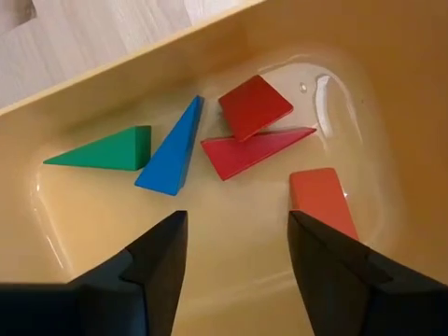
Query: With pixel rows counted downward from the top edge, which has the larger row number, the orange-red block near (323, 202) or the blue wedge near (172, 148)?
a. the orange-red block b. the blue wedge
Result: a.
Query: If this photo were turned upside down, would the orange-red block near (323, 202) show up to the right or left of the green wedge near (103, 148)?
a. left b. right
Result: a.
Query: If a line-scan sensor read this frame column by column starting from the right edge, which would it capture first, the blue wedge near (172, 148) or the green wedge near (103, 148)?
a. the green wedge b. the blue wedge
Result: b.
